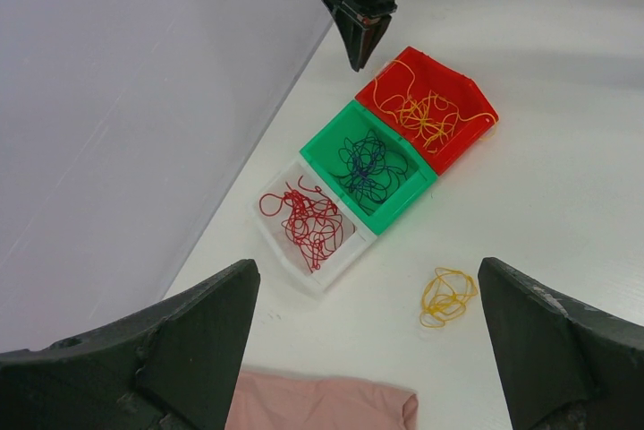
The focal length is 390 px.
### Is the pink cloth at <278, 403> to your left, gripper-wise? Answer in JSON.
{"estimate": true}

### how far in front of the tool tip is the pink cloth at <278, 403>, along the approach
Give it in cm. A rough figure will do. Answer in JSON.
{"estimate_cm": 5}

